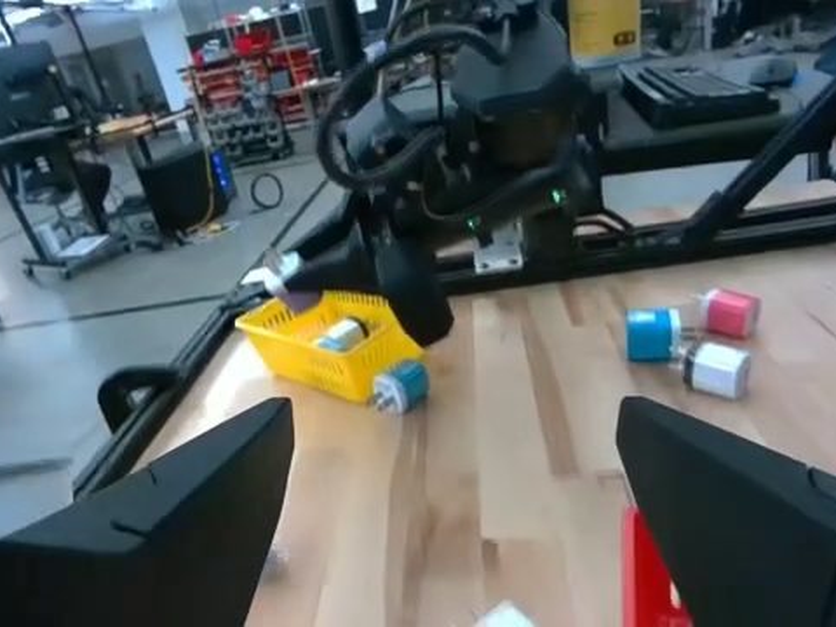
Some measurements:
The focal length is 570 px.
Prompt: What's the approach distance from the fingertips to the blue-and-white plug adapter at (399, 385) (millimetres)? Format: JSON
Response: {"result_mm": 285}

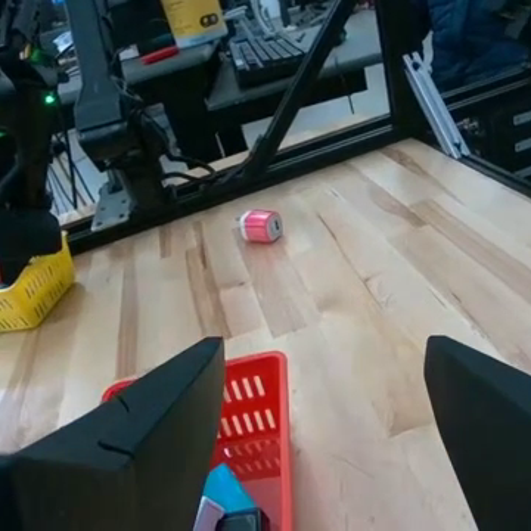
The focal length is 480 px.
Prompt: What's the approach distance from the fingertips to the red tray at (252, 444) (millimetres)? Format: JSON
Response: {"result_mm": 141}

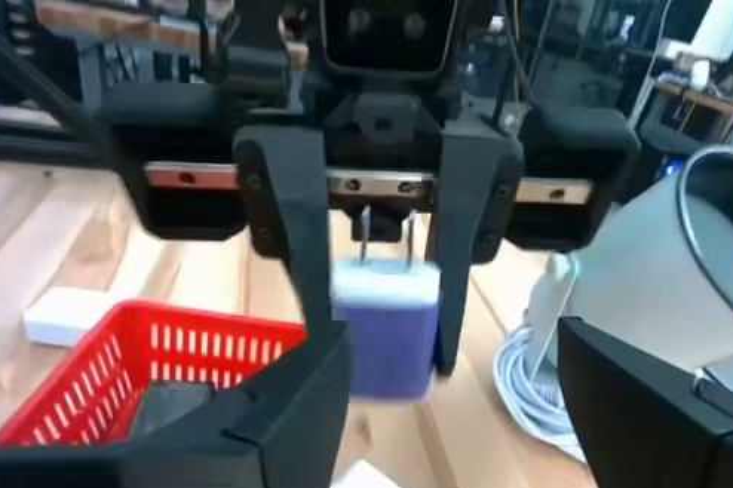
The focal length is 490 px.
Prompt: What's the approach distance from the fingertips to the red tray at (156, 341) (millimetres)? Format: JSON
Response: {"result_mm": 148}

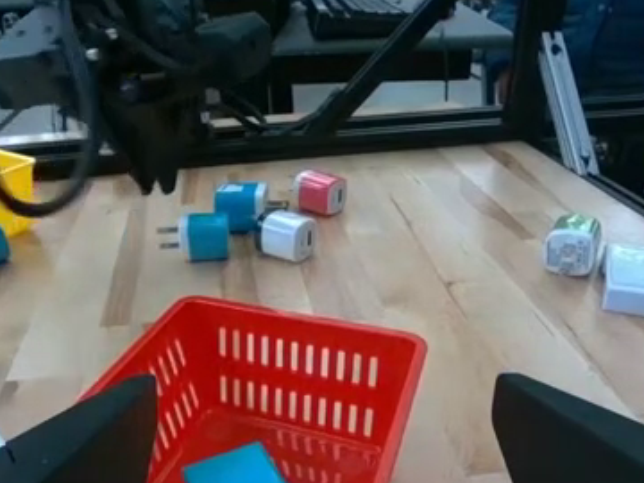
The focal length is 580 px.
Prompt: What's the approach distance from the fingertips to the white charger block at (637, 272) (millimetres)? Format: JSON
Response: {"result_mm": 232}

